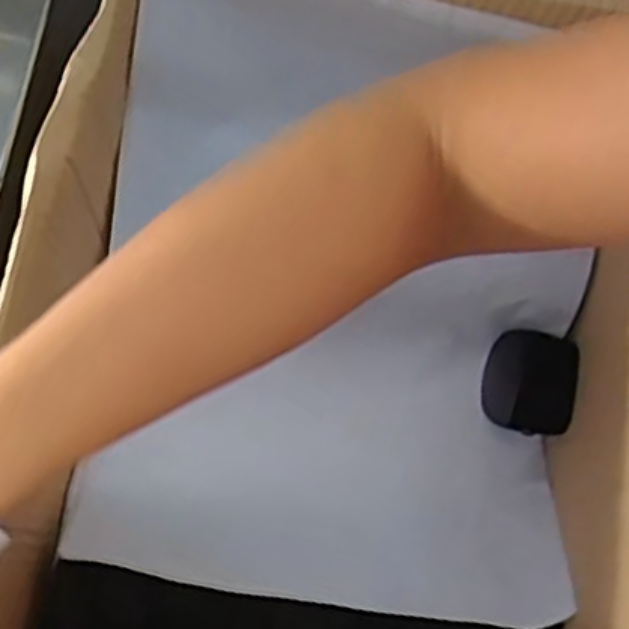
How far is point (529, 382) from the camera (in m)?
0.547
